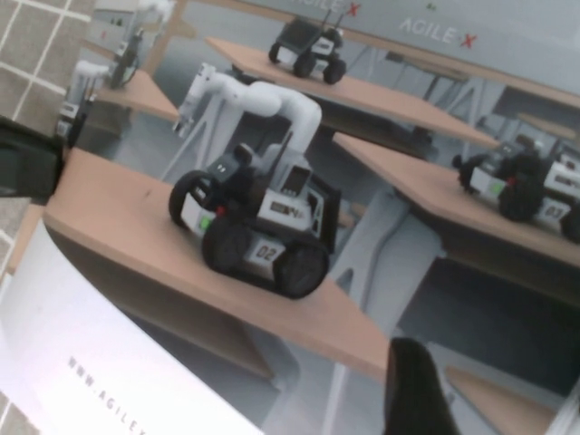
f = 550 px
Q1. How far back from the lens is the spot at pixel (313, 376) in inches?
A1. around 6.0 inches

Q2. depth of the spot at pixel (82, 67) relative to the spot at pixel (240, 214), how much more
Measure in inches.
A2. around 3.0 inches

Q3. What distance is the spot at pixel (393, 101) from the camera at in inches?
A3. around 6.2 inches

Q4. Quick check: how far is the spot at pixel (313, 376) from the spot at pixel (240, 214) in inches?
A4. around 2.1 inches

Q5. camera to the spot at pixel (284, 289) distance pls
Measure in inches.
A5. around 6.3 inches

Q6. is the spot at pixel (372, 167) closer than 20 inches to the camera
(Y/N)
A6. Y

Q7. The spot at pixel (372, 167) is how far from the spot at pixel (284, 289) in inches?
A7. around 1.7 inches

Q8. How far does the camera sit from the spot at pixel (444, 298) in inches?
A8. around 5.6 inches

